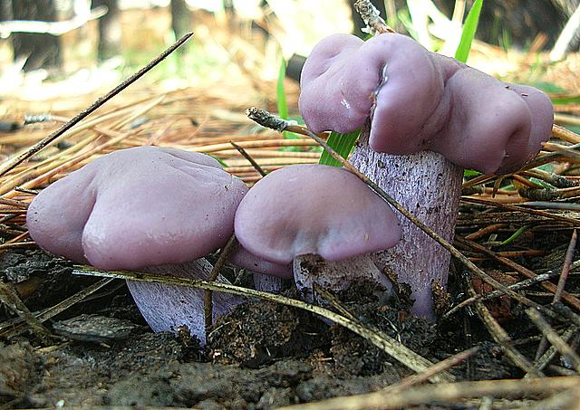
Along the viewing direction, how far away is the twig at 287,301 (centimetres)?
Roughly 26.1cm.
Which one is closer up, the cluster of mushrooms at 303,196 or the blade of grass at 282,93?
The cluster of mushrooms is closer to the camera.
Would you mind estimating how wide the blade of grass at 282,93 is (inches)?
0.2in wide.
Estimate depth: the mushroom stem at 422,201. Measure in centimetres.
I'd estimate 27.6cm.
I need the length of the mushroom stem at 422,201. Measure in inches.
I make the mushroom stem at 422,201 about 2.7in.
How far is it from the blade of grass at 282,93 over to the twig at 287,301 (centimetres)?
~15.9cm
